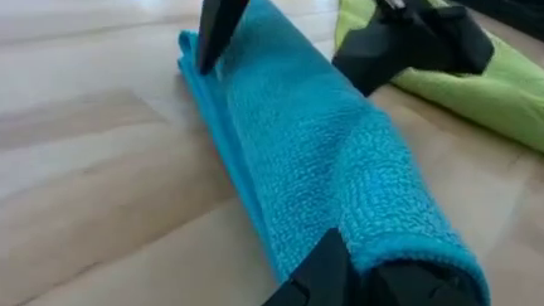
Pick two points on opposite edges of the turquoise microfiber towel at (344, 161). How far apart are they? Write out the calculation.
Physical size ≈ 5.9 cm
Edges: (252, 218), (396, 131)
Size in the image = √((396 - 252)² + (218 - 131)²) = 168 px
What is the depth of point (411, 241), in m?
0.089
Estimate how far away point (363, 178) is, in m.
0.113
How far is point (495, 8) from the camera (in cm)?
58.1
